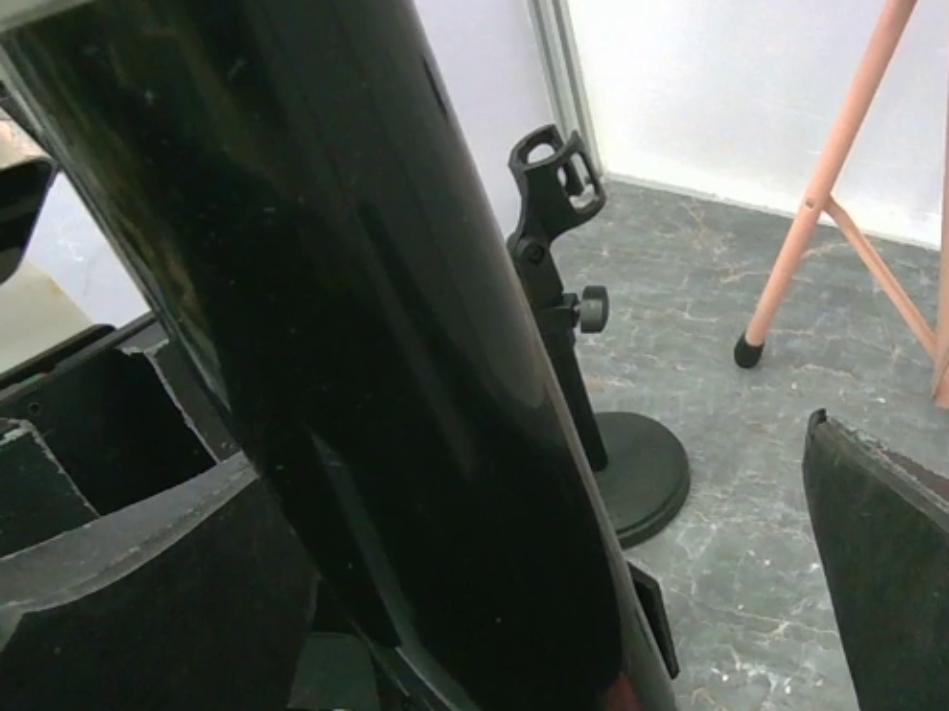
**Question:** Suppose a robot must pull the black stand at column 635, row 451, not push it, so it lines up with the image centre. Which side of the black stand at column 635, row 451 should the gripper hold, right or left?
**Answer:** left

**Question:** If the image is split into two equal columns numbered 0 and 1 from the left, which holds the black stand at column 635, row 451, column 1 or column 0?
**Answer:** column 1

